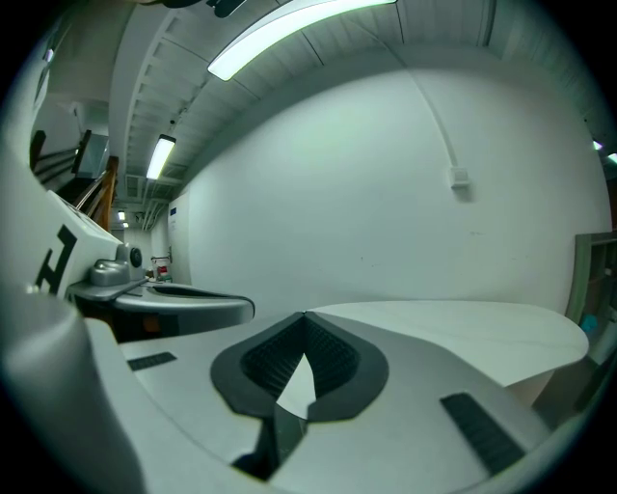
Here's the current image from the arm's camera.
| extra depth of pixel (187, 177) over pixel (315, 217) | 1.21 metres |
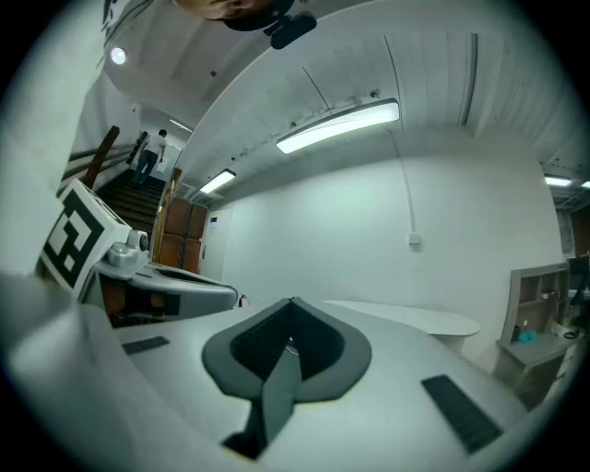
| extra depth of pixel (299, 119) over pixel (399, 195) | 0.21 metres |
